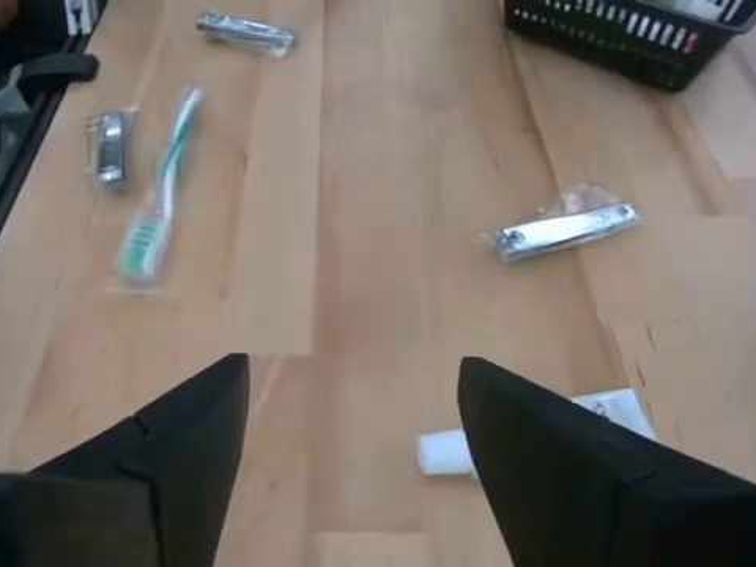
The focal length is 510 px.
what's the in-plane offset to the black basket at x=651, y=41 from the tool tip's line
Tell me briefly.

Just 7.6in right and 3.4in up.

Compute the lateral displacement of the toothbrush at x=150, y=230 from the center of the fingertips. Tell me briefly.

Something like 4.0in left.

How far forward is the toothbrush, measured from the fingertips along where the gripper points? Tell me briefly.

That'd be 7.2in.

